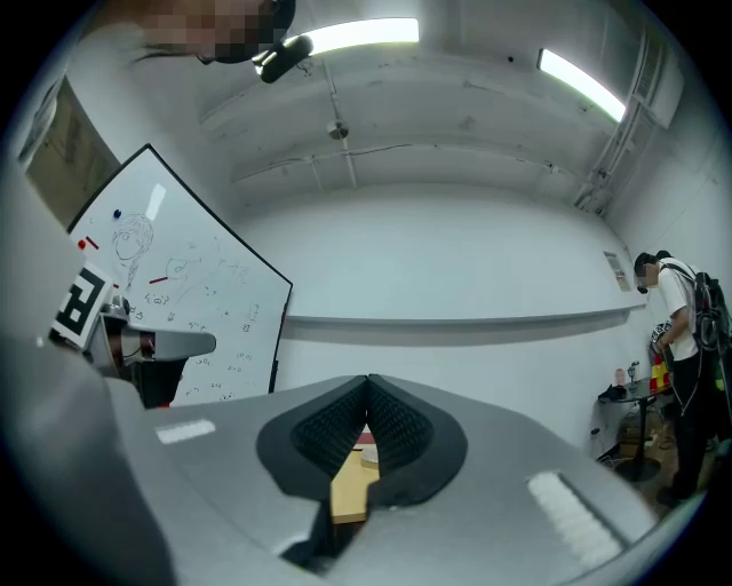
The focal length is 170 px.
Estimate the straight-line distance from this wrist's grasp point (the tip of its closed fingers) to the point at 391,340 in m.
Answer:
1.130

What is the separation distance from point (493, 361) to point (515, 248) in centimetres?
97.1

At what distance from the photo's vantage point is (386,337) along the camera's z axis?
3.924ft

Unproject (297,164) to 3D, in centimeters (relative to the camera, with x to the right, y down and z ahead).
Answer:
(-79.5, -141.3, 162.5)

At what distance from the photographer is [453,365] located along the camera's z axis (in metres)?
1.040

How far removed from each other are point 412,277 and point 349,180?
1448mm

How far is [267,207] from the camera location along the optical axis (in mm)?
1994

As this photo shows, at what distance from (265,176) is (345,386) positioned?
2594mm

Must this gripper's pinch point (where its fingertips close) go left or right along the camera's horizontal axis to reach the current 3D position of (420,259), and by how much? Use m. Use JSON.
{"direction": "right", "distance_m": 0.406}

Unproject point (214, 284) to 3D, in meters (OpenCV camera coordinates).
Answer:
(-0.724, -0.022, 0.655)

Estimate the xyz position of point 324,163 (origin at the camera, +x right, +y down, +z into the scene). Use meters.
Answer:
(-0.487, -1.397, 1.636)

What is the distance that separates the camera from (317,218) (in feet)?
5.550

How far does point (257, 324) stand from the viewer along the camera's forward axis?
0.901m

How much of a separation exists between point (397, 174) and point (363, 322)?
1.667m

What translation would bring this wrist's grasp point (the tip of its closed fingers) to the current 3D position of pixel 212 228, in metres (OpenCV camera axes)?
(-0.739, -0.344, 0.527)

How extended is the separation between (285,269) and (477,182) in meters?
2.305

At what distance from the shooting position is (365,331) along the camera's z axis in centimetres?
123.5

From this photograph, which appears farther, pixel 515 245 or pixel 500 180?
pixel 500 180

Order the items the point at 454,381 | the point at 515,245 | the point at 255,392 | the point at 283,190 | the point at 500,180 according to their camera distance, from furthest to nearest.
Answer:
the point at 283,190 → the point at 500,180 → the point at 515,245 → the point at 454,381 → the point at 255,392

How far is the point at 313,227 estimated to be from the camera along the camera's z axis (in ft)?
5.335

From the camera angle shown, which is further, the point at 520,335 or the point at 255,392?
the point at 520,335

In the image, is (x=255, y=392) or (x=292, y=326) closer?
(x=255, y=392)

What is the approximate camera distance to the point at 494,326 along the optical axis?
3.651ft

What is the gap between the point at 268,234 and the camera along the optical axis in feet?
5.573

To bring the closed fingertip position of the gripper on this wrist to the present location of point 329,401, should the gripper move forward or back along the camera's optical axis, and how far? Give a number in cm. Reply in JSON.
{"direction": "back", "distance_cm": 4.1}

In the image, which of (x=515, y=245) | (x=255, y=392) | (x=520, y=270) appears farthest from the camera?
(x=515, y=245)

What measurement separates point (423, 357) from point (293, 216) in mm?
1891
